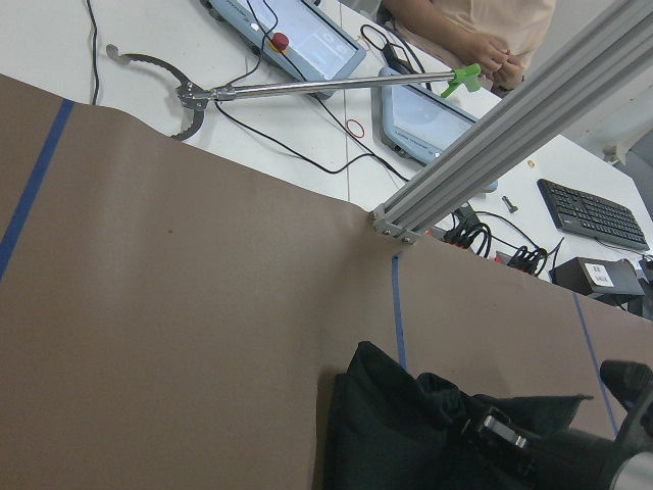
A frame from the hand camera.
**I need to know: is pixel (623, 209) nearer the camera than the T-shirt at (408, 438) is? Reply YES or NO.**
NO.

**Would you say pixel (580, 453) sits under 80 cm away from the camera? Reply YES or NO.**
YES.

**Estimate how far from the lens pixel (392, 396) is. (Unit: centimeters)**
About 48.3 cm.

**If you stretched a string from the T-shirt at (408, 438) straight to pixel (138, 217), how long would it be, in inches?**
About 13.3 in.

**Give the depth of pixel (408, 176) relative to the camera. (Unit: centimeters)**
About 91.4 cm.

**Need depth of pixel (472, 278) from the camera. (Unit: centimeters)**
About 68.6 cm.

